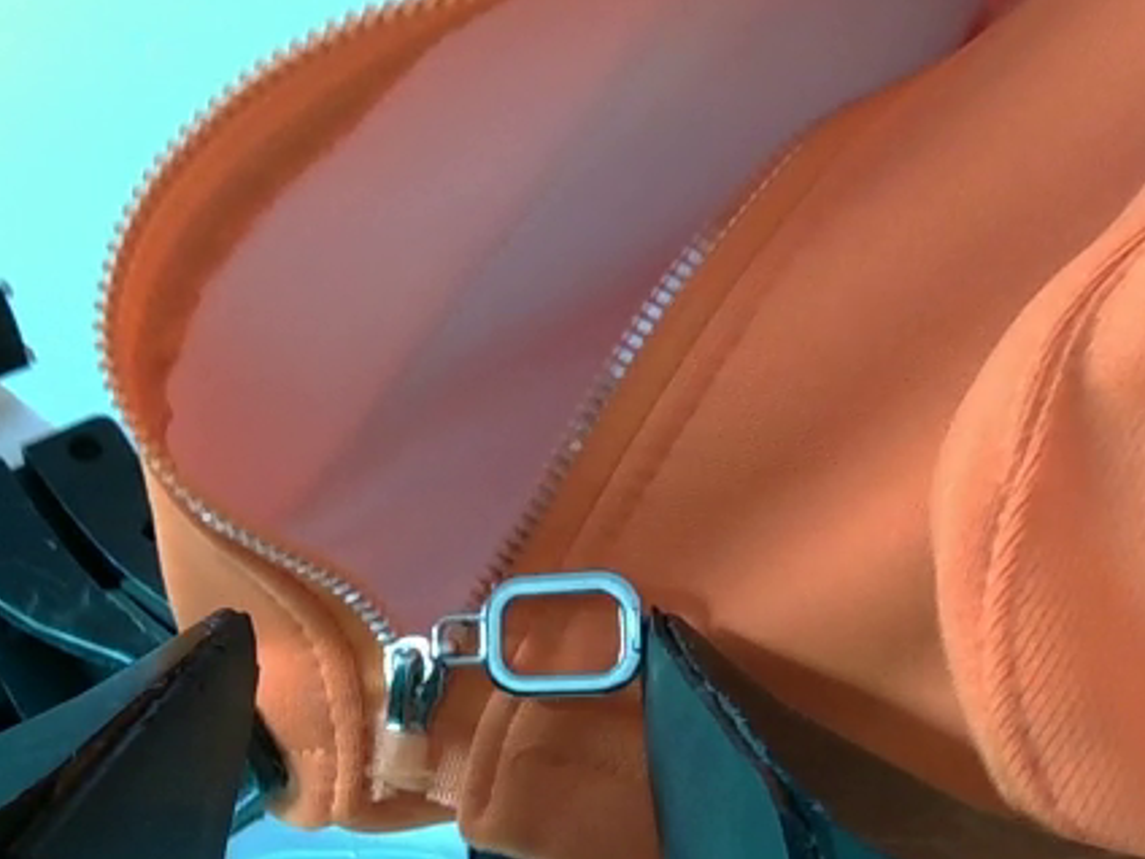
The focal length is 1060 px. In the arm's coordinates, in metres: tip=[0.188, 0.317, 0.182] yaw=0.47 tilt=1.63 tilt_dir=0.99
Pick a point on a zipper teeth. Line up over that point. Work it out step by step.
Zipper teeth: at (217, 522)
Going straight down, the gripper lands at: (482, 644)
Offset right in the picture: about 0.014 m, ignoring height (the point only appears left of the landing spot because of the viewpoint)
Offset up in the picture: about -0.003 m
Picture right, in the arm's axes = (cos(yaw), sin(yaw)) = (cos(0.47), sin(0.47)) = (0.892, 0.453)
Picture up, in the arm's axes = (-sin(yaw), cos(yaw)) = (-0.453, 0.892)
Move = offset right * picture right + offset up * picture up = 0.014 * (0.892, 0.453) + (-0.003) * (-0.453, 0.892) = (0.014, 0.004) m
Target = tip + move = (0.188, 0.317) + (0.014, 0.004) = (0.202, 0.321) m
Distance to move = sqrt(0.014^2 + 0.004^2) = 0.015 m
Lined up before moving (within 0.02 m)? 0.015 < 0.02, so yes
